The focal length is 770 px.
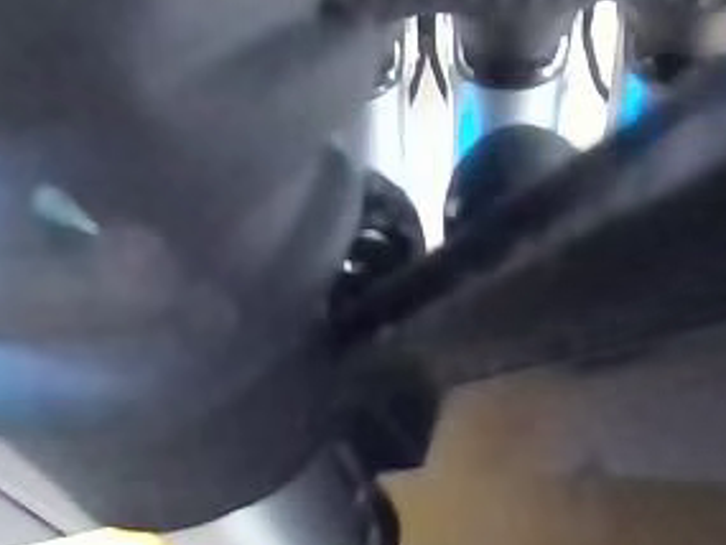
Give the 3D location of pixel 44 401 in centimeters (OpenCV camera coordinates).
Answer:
(-3.0, 1.2, 7.6)

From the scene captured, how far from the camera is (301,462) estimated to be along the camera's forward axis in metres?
0.10

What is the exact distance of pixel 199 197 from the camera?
0.06m

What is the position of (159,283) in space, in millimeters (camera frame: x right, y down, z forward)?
(-18, 1, 71)

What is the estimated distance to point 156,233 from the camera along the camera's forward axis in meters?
0.07

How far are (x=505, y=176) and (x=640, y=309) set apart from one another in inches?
2.21

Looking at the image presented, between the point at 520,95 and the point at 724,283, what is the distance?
0.07 meters

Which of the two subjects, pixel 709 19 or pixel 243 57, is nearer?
pixel 243 57

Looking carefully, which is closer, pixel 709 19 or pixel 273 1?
pixel 273 1

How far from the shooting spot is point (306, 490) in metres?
0.10

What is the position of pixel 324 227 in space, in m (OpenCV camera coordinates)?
(-0.003, -0.004, 0.070)

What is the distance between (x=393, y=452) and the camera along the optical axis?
107mm

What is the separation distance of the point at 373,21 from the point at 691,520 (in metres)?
0.05

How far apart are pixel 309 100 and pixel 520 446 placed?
0.153ft

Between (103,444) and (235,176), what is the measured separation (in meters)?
0.04

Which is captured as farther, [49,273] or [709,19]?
[709,19]

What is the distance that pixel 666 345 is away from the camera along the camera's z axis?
0.07 metres

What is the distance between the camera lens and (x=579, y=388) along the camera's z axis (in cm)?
7.7

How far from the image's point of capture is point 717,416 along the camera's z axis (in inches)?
2.40

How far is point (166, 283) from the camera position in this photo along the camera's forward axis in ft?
0.23

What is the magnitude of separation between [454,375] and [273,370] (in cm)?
2.0
